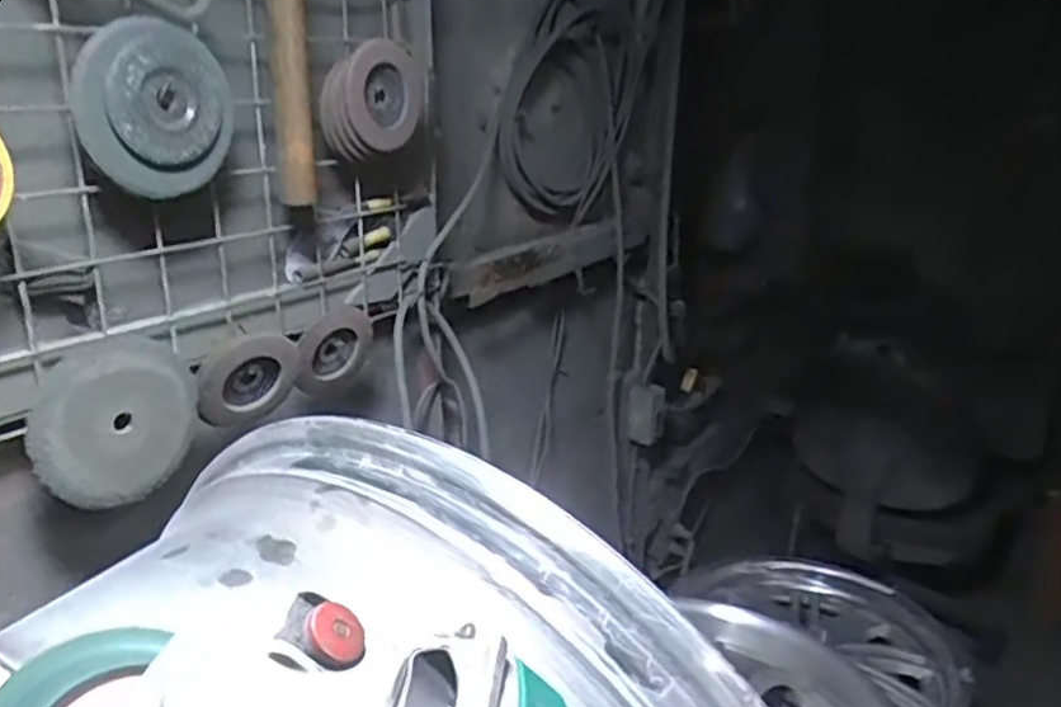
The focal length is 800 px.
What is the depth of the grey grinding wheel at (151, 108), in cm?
59.0
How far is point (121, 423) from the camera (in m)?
0.61
